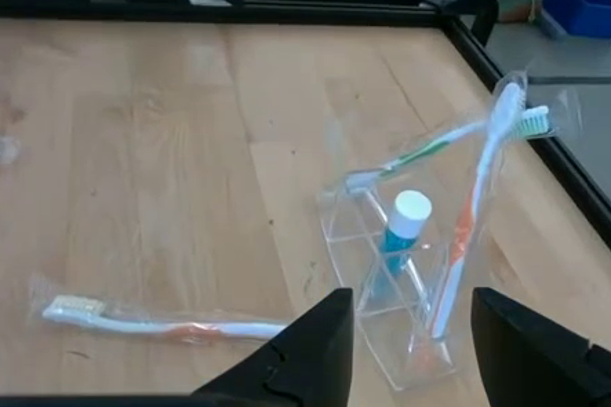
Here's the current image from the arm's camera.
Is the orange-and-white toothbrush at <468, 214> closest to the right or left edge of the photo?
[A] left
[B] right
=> [B]
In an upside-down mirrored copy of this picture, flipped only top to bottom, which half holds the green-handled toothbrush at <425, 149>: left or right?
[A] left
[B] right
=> [B]
